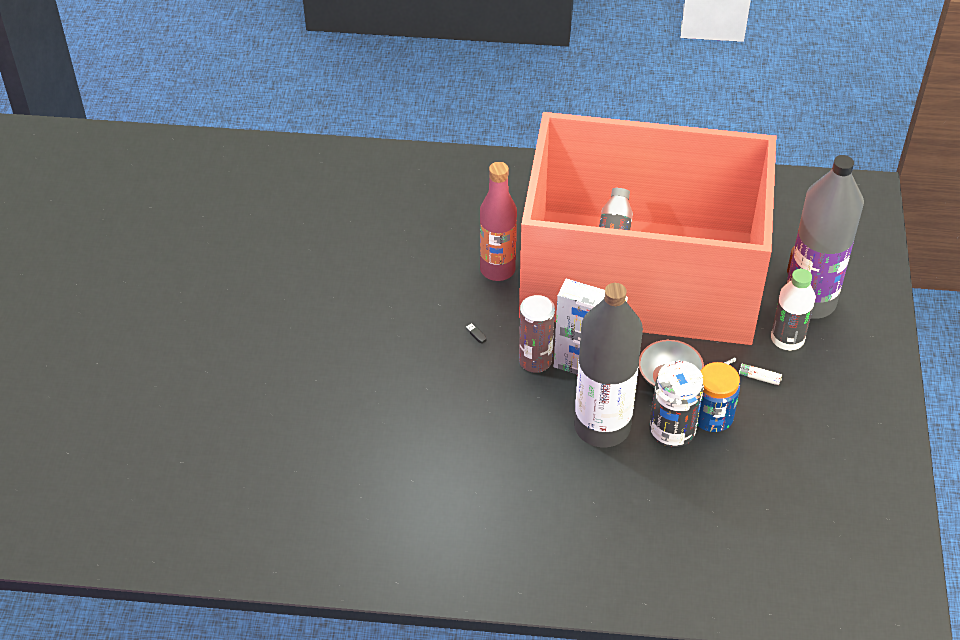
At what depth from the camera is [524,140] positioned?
4132mm

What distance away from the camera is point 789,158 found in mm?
4084

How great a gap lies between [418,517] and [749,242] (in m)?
0.783

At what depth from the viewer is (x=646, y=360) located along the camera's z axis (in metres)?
2.431

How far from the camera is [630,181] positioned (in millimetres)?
2585

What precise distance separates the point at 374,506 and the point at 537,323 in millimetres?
372

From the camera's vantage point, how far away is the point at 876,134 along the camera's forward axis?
414.5cm

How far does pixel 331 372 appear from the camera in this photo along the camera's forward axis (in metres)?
2.440

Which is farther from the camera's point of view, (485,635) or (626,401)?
(485,635)

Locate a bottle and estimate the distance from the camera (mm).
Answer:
(498, 227), 2470 mm

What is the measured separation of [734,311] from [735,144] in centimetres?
28.0

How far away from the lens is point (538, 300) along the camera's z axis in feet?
7.744

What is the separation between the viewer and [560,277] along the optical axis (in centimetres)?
242.4

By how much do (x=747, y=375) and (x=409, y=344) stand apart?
542 mm

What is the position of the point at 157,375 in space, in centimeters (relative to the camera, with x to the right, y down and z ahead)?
(-51.3, 8.8, 243.7)

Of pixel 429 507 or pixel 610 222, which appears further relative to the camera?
pixel 610 222

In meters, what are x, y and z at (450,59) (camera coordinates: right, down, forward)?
(-0.084, -0.740, 4.351)

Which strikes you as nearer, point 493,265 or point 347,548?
point 347,548
